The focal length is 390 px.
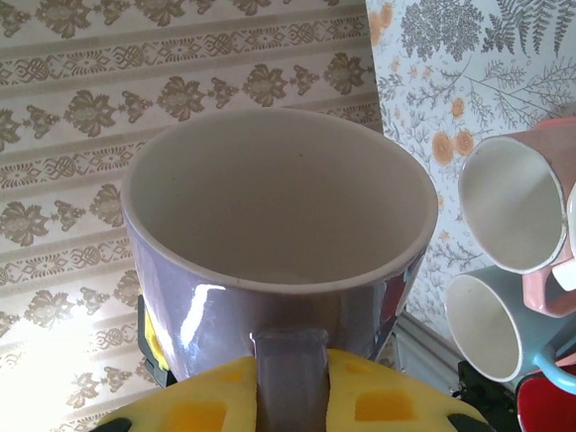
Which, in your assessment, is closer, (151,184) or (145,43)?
(151,184)

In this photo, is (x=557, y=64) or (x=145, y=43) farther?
(x=145, y=43)

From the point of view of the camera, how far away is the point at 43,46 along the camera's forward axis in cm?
54.6

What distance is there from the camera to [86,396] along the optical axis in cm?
62.9

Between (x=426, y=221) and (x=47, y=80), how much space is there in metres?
0.626

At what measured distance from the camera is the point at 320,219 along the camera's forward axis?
0.514 ft

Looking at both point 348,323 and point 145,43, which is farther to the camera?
point 145,43

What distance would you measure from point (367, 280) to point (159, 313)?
0.055 metres

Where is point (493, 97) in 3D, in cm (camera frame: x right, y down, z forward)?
(19.7, -11.4, 37.3)

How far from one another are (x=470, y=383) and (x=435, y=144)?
30.6cm

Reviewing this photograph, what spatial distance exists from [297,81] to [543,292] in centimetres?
50.1

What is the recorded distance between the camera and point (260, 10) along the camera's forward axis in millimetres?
607

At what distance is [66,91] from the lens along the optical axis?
561 mm

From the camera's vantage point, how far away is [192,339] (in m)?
0.095

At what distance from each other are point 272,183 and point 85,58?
21.48 inches

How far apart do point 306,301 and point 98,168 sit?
0.592 metres

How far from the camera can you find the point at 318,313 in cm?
8.3

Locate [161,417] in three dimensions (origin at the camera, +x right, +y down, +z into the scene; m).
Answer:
(-0.021, 0.033, 0.063)

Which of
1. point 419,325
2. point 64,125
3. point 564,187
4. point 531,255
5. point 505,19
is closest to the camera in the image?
point 564,187

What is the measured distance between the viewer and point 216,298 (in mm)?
82

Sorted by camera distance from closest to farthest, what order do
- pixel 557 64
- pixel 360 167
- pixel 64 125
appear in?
pixel 360 167 < pixel 557 64 < pixel 64 125

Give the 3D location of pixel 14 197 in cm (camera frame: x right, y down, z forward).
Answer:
(-40.7, -2.7, 56.4)

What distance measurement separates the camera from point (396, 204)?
5.04 inches
